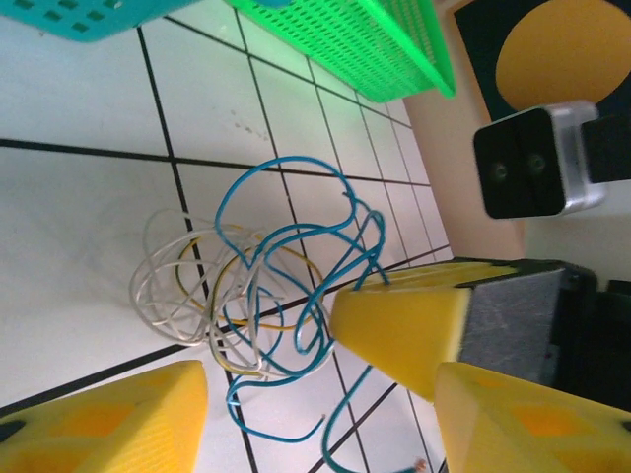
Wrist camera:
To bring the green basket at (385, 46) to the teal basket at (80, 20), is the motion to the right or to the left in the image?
left
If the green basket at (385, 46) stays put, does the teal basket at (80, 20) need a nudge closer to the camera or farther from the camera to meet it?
farther
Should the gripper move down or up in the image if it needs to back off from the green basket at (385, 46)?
down
